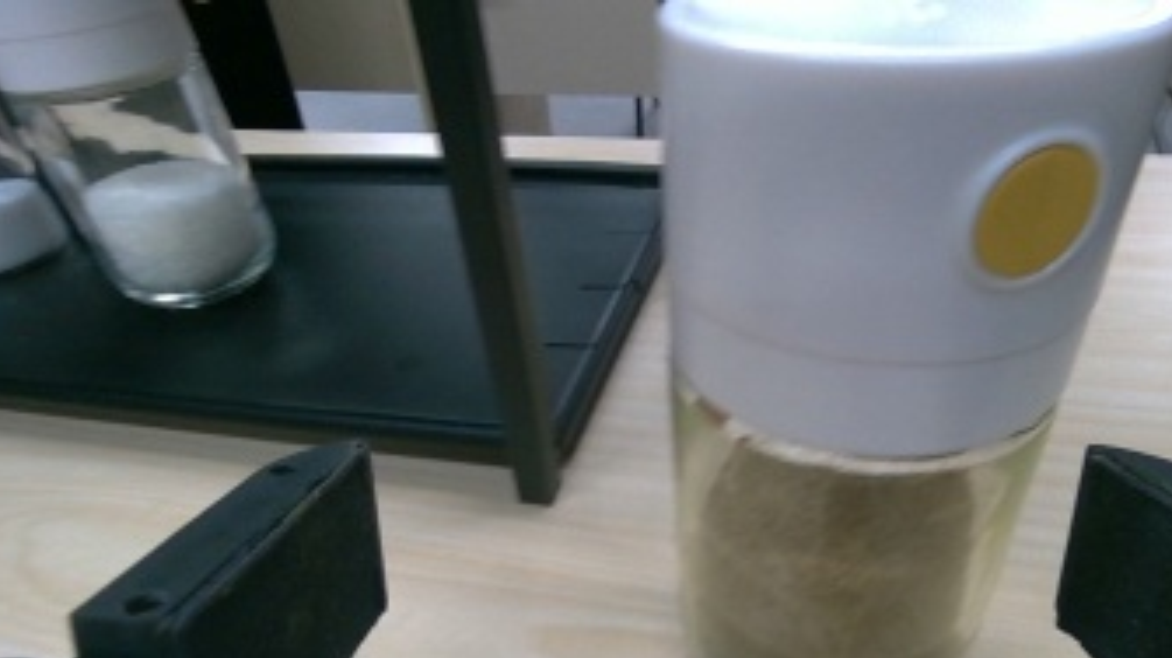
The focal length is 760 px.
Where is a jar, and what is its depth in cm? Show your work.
Position in the image: (92, 64)
Edges: (45, 175), (208, 79)
Apparent size = √((208 − 45)² + (175 − 79)²) = 189 px
Physical size ≈ 6.2 cm
Depth = focal length × physical size / apparent size = 760 × 6.2 / 189 = 24.9 cm
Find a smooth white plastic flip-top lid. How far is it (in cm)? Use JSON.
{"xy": [50, 43], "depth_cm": 22.3}
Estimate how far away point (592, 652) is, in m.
0.174
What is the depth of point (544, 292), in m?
0.280
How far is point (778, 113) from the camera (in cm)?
7.8
